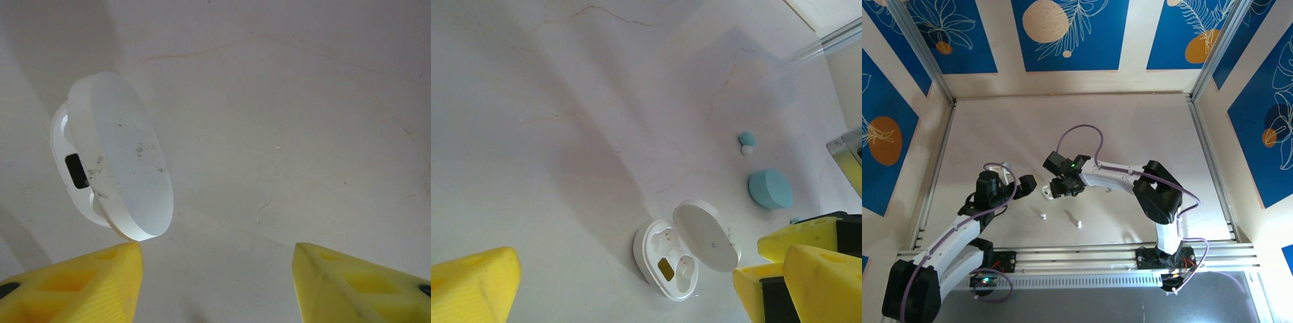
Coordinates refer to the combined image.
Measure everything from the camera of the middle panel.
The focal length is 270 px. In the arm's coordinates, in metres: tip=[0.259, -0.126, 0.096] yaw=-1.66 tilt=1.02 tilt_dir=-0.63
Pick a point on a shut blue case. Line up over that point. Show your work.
Shut blue case: at (769, 189)
Where the gripper would land: (560, 262)
Offset right in the picture ≈ 0.211 m
Offset up in the picture ≈ 0.072 m
Picture right, in the arm's axes = (cos(yaw), sin(yaw)) = (cos(-1.66), sin(-1.66)) = (-0.089, -0.996)
Picture up, in the arm's axes = (-sin(yaw), cos(yaw)) = (0.996, -0.089)
Move = offset right × picture right + offset up × picture up = 0.211 × (-0.089, -0.996) + 0.072 × (0.996, -0.089) = (0.053, -0.217) m
Goal = tip + move = (0.259, -0.126) + (0.053, -0.217) = (0.312, -0.343) m
Distance to move = √(0.053² + (-0.217)²) = 0.223 m
Lined up to begin with (within 0.02 m)? 0.223 ≥ 0.02, so no
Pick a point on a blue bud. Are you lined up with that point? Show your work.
Blue bud: at (747, 140)
Where the gripper would land: (560, 262)
Offset right in the picture ≈ 0.203 m
Offset up in the picture ≈ 0.133 m
Picture right, in the arm's axes = (cos(yaw), sin(yaw)) = (cos(-1.66), sin(-1.66)) = (-0.089, -0.996)
Picture up, in the arm's axes = (-sin(yaw), cos(yaw)) = (0.996, -0.089)
Move = offset right × picture right + offset up × picture up = 0.203 × (-0.089, -0.996) + 0.133 × (0.996, -0.089) = (0.114, -0.214) m
Goal = tip + move = (0.259, -0.126) + (0.114, -0.214) = (0.373, -0.340) m
Distance to move = √(0.114² + (-0.214)²) = 0.242 m
Lined up (within 0.02 m)? 0.242 ≥ 0.02, so no
